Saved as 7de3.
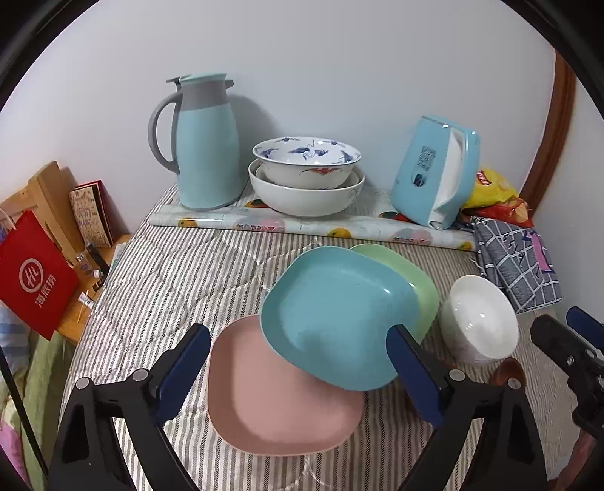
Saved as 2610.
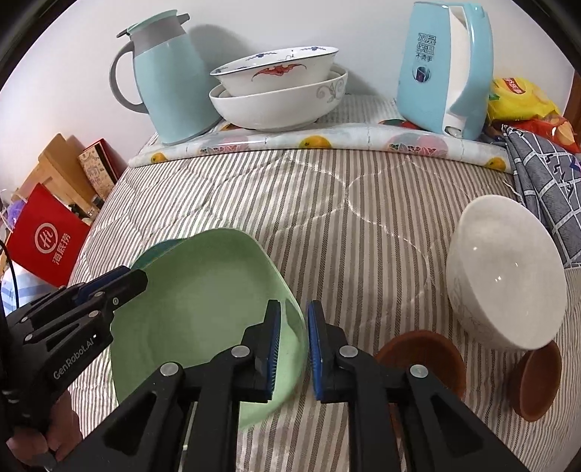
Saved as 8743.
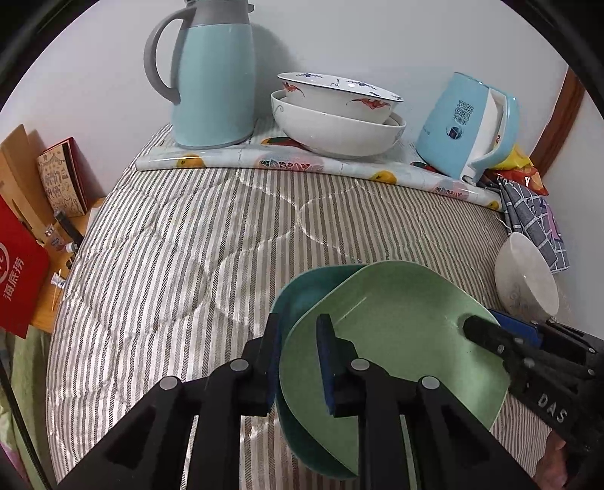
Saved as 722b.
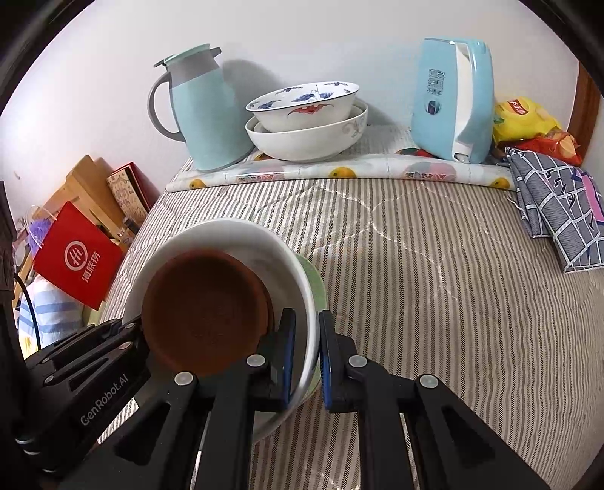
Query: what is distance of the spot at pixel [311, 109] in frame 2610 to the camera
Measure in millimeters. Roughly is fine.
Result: 240mm.
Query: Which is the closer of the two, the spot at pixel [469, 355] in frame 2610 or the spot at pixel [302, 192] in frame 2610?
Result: The spot at pixel [469, 355] in frame 2610.
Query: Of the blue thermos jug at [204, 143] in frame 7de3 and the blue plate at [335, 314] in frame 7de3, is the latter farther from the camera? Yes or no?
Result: No.
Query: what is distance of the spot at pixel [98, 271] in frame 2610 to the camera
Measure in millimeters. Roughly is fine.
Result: 230mm.
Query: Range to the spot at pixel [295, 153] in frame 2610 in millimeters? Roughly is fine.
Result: 270mm.
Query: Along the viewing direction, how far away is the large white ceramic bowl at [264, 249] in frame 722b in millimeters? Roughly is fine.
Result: 123mm.
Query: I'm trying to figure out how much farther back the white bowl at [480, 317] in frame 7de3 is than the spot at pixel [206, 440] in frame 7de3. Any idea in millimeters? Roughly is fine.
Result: 81mm.
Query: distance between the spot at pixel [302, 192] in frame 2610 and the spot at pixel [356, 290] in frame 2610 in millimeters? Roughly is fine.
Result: 117mm.
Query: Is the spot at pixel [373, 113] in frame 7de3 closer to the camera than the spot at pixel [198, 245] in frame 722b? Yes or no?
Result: No.
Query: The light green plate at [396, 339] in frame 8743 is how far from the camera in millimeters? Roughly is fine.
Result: 151mm.
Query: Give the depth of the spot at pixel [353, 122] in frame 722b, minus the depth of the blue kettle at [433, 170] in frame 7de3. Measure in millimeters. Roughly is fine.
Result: -55mm.
